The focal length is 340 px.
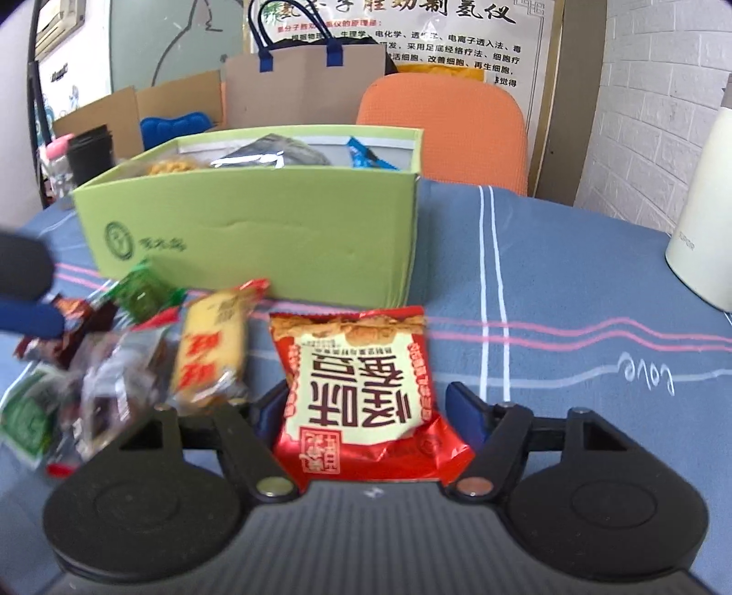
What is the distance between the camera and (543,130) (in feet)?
2.783

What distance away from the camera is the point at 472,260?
0.277 meters

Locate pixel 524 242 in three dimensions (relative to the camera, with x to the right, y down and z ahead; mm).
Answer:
(144, -63, 309)

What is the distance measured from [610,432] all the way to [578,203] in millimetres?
1073

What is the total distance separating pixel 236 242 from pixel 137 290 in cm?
7.5

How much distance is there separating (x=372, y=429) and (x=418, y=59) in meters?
1.032

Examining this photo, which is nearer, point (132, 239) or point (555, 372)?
point (555, 372)

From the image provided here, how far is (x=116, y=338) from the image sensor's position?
0.498 feet

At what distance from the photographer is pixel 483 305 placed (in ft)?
0.760

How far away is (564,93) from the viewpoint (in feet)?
2.459

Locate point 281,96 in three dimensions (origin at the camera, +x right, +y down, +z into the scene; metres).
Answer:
(-0.241, -0.528, 0.718)

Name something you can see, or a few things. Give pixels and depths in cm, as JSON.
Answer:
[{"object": "red broad-bean packet", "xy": [361, 389], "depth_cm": 12.6}]

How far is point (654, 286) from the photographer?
0.862ft

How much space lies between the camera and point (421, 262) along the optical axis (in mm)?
272

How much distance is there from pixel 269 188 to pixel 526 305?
190 mm

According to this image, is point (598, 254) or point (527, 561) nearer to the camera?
point (527, 561)

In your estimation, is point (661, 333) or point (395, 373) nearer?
point (395, 373)

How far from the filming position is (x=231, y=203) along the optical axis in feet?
0.618
